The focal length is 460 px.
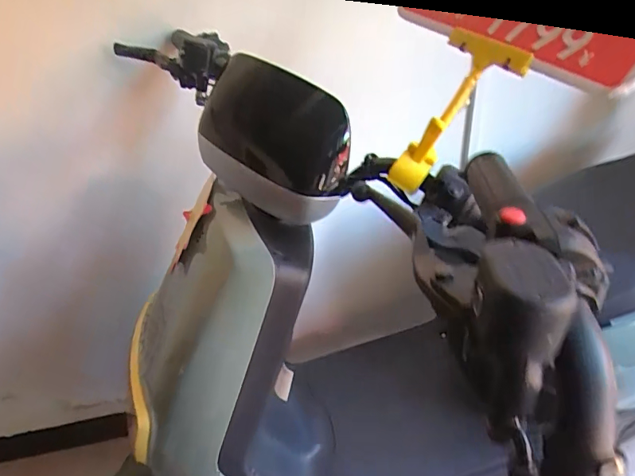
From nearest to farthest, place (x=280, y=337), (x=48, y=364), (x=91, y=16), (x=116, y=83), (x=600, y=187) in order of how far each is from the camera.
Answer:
(x=280, y=337), (x=91, y=16), (x=116, y=83), (x=600, y=187), (x=48, y=364)

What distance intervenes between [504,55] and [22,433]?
1490 mm

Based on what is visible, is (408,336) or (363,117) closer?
(363,117)

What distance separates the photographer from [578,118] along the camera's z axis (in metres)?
1.072

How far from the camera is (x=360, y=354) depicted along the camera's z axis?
1.126m

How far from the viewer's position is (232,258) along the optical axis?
60.4 cm

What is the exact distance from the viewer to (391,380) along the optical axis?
3.385ft

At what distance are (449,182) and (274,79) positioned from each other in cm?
26.9

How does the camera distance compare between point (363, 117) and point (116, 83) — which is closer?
point (363, 117)

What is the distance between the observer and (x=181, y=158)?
927mm

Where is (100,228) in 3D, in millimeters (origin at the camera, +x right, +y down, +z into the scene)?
(-541, -25, 1155)

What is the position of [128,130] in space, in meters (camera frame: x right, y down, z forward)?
(-0.394, -0.223, 0.965)

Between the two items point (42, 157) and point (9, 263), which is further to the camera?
point (9, 263)

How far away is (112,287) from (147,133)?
48.2cm

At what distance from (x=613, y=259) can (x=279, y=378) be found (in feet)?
1.909

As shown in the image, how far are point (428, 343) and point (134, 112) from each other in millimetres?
819

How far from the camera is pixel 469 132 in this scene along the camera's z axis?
0.615 metres

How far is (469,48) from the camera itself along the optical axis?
560 mm

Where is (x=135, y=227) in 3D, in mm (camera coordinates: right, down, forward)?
(-440, -26, 1121)

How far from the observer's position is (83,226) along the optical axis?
1168 mm

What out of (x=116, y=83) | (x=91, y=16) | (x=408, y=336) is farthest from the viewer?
(x=408, y=336)

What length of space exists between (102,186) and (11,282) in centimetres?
39.5

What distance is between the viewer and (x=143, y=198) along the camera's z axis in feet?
3.488
